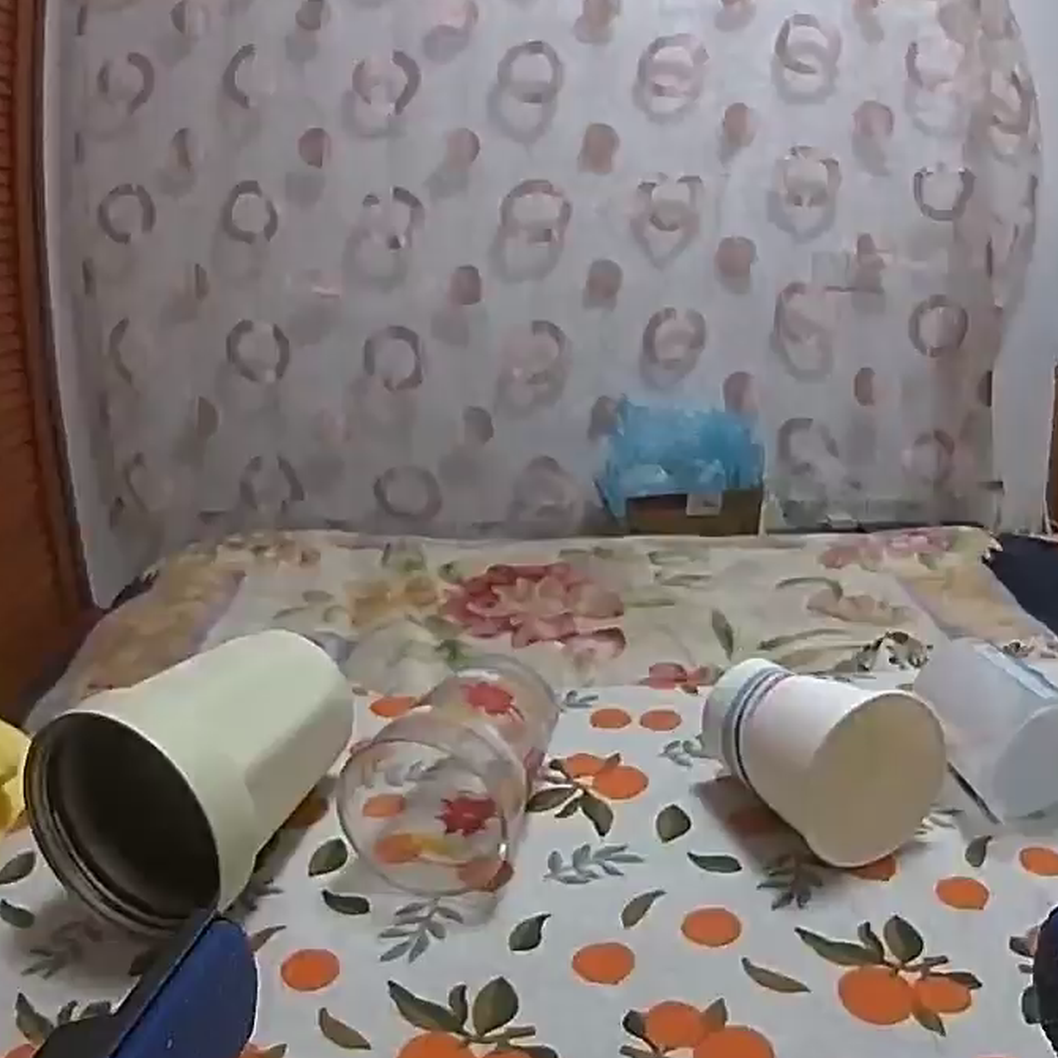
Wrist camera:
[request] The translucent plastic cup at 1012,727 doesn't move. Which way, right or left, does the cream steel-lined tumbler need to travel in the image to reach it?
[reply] right
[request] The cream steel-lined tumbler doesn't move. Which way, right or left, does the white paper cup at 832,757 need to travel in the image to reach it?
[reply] left
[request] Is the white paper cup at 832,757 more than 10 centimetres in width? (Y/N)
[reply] N
